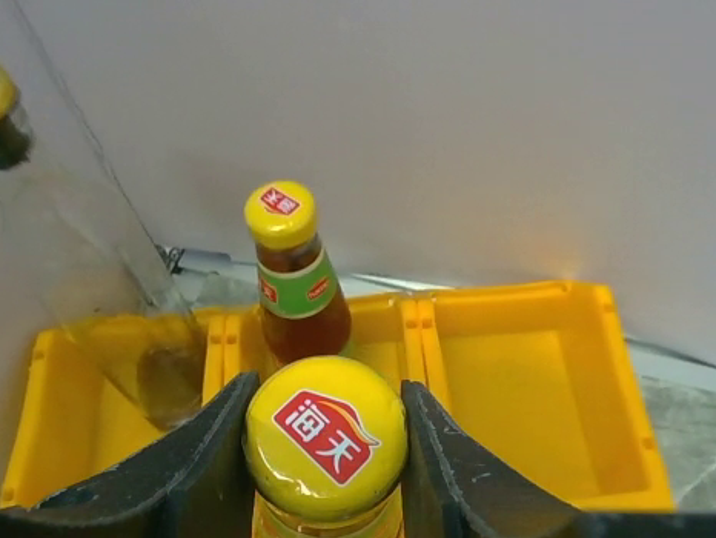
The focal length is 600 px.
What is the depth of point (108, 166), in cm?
42.4
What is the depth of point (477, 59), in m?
0.289
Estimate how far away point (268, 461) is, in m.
0.113
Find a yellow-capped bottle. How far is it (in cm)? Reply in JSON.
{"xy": [326, 431], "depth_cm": 11.5}
